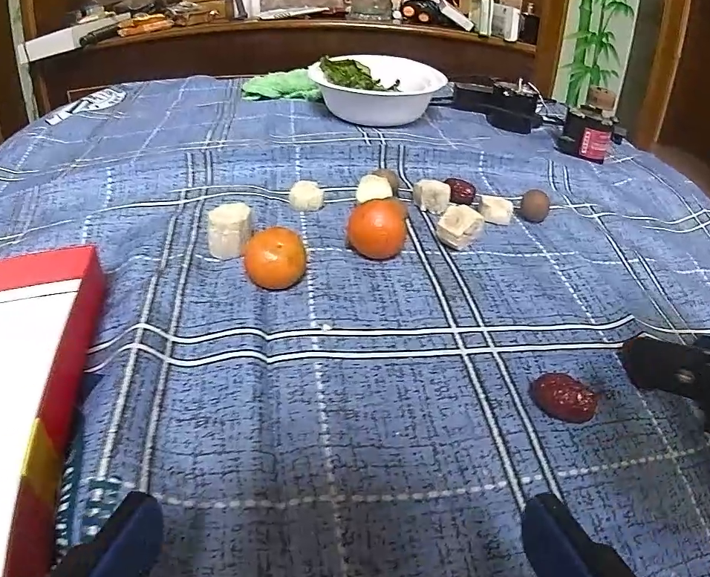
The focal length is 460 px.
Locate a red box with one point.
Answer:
(73, 281)

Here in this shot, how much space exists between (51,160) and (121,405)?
38.0 cm

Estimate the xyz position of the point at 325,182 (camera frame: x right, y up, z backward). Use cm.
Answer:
(-2.1, 8.0, -33.6)

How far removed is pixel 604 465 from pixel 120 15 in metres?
1.252

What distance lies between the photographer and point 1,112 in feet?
3.281

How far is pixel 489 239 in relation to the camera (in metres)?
0.291

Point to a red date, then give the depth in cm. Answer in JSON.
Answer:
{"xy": [565, 397], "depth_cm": 17.1}

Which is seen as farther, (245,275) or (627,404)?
(245,275)

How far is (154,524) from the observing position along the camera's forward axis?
0.300 feet

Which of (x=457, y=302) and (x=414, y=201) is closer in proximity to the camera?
(x=457, y=302)

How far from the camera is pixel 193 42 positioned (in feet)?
2.563

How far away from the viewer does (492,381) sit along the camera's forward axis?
19.2 cm

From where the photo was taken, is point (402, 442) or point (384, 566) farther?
point (402, 442)

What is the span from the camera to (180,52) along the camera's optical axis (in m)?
0.798

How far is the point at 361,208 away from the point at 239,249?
72 mm

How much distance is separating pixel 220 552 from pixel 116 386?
8.2cm

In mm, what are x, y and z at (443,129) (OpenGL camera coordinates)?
(95, 175, -473)

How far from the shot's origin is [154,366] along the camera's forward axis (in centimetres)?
18.2

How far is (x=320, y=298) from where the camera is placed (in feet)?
0.744
